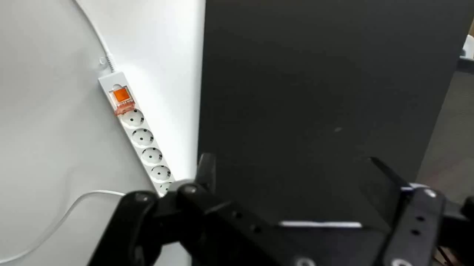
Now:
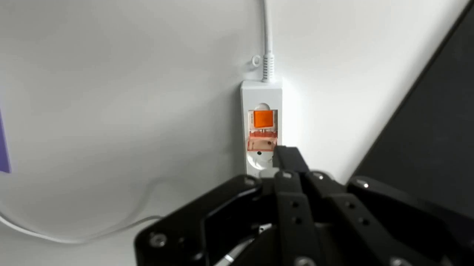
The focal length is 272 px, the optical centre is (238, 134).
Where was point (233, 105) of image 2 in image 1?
[102, 94]
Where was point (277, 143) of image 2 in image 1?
[136, 106]
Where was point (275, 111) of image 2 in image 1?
[126, 86]
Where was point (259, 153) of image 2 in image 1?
[131, 119]
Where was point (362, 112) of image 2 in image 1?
[184, 73]
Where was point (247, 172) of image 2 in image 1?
[128, 134]
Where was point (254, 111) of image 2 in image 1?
[113, 92]
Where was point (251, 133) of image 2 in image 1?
[118, 107]
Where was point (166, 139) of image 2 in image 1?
[65, 136]
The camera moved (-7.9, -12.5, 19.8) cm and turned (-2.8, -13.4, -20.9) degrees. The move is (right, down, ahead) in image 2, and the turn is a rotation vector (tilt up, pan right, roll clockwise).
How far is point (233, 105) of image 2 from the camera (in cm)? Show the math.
Same point in image 1: (102, 94)
Lens distortion: small
Corrected for the turn = (102, 94) rotated by (2.8, 13.4, 20.9) degrees = (195, 52)
Shift in y = 52 − 105 = -53 px
Pixels from centre = 52 − 134 = -82 px
Depth = (focal length × move down − pixels from centre × move ahead) / shift = (272 × (-12.5) − (-82) × 19.8) / (-53) = (-3400 − (-1623.6)) / (-53) = -1776.4 / (-53) = 33.5 cm
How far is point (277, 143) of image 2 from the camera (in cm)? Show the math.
Same point in image 1: (136, 106)
Lens distortion: small
Corrected for the turn = (136, 106) rotated by (2.8, 13.4, 20.9) degrees = (220, 73)
Shift in y = 73 − 143 = -70 px
Pixels from centre = 73 − 134 = -61 px
Depth = (focal length × move down − pixels from centre × move ahead) / shift = (272 × (-12.5) − (-61) × 19.8) / (-70) = (-3400 − (-1207.8)) / (-70) = -2192.2 / (-70) = 31.3 cm
